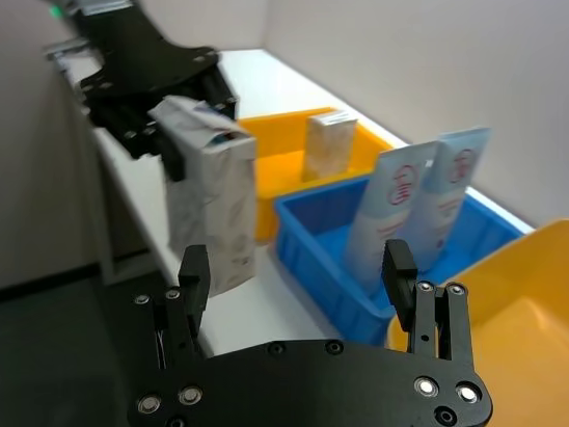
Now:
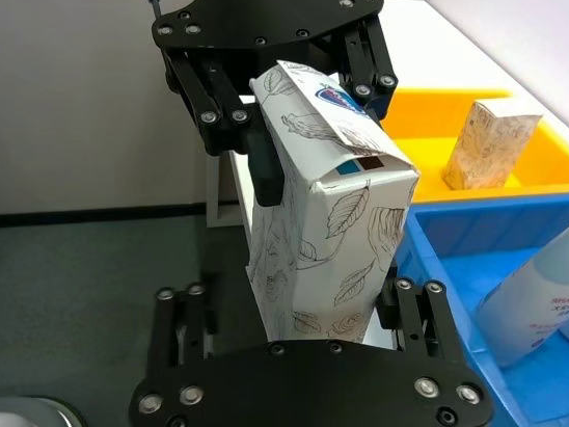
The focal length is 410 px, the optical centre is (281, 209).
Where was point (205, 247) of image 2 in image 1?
[107, 306]
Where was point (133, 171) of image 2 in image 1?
[13, 247]
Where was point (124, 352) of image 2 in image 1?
out of view
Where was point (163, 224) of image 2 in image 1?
[57, 295]
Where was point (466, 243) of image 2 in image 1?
[327, 219]
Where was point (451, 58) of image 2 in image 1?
[291, 91]
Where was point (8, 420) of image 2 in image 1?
out of view
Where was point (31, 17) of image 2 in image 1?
out of view
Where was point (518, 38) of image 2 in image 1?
[336, 69]
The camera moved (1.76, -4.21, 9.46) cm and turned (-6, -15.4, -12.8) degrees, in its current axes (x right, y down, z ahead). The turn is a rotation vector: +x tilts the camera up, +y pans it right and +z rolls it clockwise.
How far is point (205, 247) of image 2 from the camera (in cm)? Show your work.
In image 1: (107, 306)
Lens distortion: small
With the camera's turn undone = (107, 306) rotated by (6, 15.4, 12.8) degrees = (216, 231)
Parallax in y = 231 - 247 = -16 px
Pixels from centre = 231 - 209 = 22 px
Depth = (focal length · move down - pixels from centre · move ahead) / parallax = (410 · (-4.21) - 22 · 9.46) / (-16) = (-1726.1 - 208.12) / (-16) = -1934.22 / (-16) = 120.9 cm
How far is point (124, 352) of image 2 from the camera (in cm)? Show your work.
In image 1: out of view, so can't triangulate
Depth by eye ≈ 98.7 cm
